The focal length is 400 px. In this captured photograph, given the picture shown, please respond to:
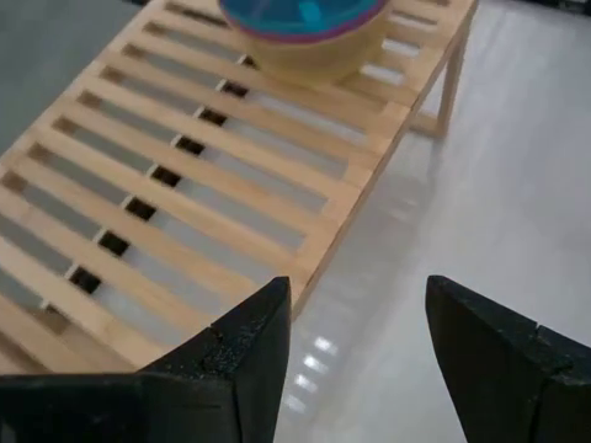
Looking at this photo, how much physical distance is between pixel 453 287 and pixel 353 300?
1.032ft

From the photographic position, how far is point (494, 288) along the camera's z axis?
1.242ft

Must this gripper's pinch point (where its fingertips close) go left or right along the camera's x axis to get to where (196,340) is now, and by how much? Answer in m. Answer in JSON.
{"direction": "left", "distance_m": 0.035}

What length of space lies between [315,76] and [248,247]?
0.421 feet

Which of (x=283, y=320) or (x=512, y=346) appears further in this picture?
(x=283, y=320)

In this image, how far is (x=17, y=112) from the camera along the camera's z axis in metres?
1.782

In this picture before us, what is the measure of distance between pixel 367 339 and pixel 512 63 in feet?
1.308

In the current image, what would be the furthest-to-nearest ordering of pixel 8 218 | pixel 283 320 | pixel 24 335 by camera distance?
1. pixel 8 218
2. pixel 24 335
3. pixel 283 320

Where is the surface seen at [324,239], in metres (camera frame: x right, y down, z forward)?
(0.017, 0.011, 0.236)

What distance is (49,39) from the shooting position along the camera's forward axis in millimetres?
1960

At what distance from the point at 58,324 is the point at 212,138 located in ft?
0.500

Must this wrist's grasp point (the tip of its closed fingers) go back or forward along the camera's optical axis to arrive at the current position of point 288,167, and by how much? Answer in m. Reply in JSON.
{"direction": "forward", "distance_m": 0.152}

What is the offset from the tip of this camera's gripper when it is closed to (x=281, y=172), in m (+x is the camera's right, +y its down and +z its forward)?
(-0.026, -0.051, 0.151)

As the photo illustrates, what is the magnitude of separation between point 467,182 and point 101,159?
1.174ft

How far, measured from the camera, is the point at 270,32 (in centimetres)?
24.3

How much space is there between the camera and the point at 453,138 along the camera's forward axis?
1.510 feet

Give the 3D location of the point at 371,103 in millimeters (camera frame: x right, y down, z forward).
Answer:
(52, -81, 273)

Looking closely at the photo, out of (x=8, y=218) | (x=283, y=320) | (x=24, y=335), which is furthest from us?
(x=8, y=218)

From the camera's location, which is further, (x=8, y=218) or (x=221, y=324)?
(x=8, y=218)

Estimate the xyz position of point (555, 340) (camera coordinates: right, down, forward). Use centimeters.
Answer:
(4.5, 2.1, 6.6)

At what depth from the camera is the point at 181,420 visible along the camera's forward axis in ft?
0.142

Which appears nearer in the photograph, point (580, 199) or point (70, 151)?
point (70, 151)

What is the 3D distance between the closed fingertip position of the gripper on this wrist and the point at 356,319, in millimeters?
298

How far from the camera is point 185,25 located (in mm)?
335

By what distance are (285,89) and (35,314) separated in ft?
0.717

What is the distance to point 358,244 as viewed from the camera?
42.7cm

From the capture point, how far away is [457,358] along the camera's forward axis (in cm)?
8.4
